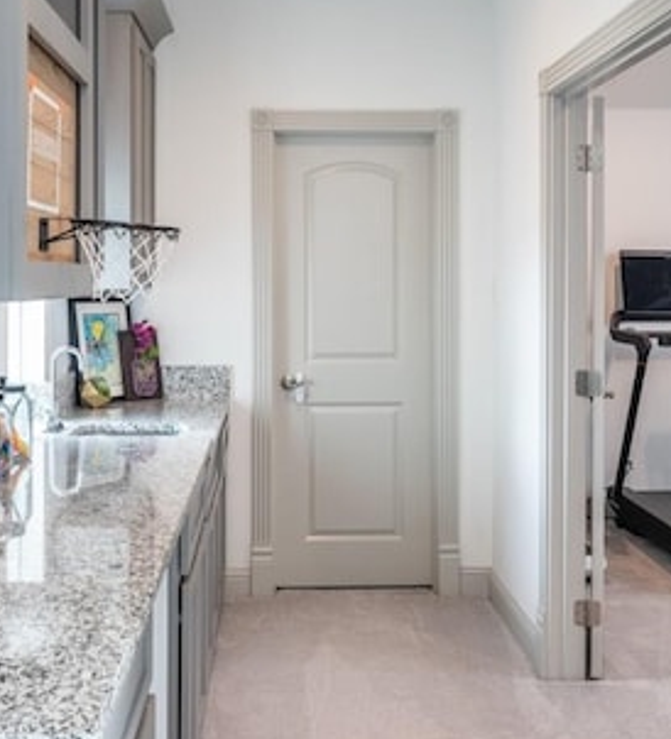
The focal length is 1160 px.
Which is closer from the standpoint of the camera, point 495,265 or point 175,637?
point 175,637

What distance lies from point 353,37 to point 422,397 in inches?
61.2

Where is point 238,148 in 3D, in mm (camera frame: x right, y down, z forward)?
(-411, -929, 4953)

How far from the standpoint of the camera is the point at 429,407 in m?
5.12

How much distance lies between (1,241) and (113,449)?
4.27ft

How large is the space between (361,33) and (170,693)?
338 centimetres

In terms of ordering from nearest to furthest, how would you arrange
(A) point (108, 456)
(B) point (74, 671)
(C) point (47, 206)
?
1. (B) point (74, 671)
2. (C) point (47, 206)
3. (A) point (108, 456)

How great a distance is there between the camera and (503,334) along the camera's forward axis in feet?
15.5

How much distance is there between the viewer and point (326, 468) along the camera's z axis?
5.11 metres

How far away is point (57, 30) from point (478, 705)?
241 centimetres

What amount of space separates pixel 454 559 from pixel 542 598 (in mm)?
1015

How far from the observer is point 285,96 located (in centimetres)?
497

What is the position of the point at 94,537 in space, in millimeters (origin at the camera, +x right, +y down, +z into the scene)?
(-419, 292, 1986)

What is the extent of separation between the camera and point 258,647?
13.9 feet

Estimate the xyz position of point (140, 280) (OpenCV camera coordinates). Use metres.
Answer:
(-0.81, -0.37, 4.85)

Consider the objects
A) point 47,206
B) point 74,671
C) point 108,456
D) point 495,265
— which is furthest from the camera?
point 495,265

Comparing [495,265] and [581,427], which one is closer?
[581,427]

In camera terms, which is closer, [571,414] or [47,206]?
[47,206]

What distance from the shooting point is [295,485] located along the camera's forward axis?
508 cm

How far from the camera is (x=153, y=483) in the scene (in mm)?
2584

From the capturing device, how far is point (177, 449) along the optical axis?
320 centimetres

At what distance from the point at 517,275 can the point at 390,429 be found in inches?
40.8

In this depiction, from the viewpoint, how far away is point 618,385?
23.1 feet
